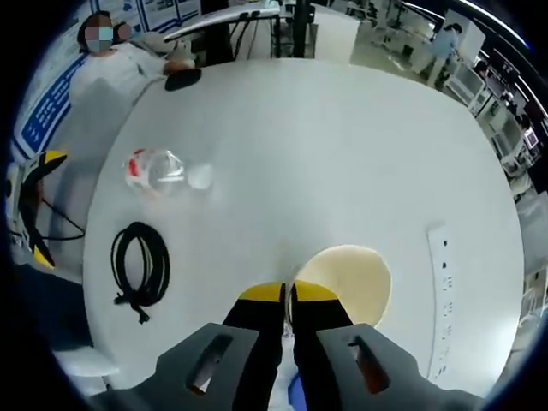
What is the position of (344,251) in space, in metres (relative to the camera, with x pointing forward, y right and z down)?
(0.119, 0.043, 0.036)

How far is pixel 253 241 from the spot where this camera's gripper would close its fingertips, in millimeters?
74

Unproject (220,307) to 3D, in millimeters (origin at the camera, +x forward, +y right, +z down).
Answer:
(156, -66, 112)

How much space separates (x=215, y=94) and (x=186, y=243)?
27.9cm

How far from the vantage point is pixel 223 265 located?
175mm

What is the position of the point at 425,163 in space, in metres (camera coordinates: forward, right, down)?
(0.236, 0.241, -0.063)

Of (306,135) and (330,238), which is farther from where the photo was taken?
(306,135)

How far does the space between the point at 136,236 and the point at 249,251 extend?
15.9 centimetres

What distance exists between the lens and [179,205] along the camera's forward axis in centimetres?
20.1

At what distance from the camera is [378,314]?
10.8cm

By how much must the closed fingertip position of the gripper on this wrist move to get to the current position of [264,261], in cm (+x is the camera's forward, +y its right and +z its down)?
(5.0, -3.1, 0.8)

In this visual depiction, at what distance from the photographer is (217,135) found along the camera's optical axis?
0.245 meters

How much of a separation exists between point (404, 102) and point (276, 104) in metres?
0.304

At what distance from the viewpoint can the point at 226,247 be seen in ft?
0.600

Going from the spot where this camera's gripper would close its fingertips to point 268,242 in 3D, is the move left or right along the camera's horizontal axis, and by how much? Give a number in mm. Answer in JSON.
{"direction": "left", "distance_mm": 27}

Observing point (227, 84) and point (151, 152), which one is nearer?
point (151, 152)

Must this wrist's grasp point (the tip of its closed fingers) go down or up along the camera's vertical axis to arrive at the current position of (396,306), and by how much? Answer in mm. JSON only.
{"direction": "down", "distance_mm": 69}

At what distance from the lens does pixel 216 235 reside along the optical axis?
0.616 ft

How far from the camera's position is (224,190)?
21.0 centimetres

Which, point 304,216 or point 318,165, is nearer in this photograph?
point 304,216

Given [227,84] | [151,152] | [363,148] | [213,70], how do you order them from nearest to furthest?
[151,152], [363,148], [227,84], [213,70]

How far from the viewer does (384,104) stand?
0.293 meters

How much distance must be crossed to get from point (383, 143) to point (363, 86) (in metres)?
0.180

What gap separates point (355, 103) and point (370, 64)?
2.753 m

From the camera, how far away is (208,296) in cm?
16.1

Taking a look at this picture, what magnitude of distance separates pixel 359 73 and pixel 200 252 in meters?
0.500

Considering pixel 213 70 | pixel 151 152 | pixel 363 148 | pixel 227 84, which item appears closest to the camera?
pixel 151 152
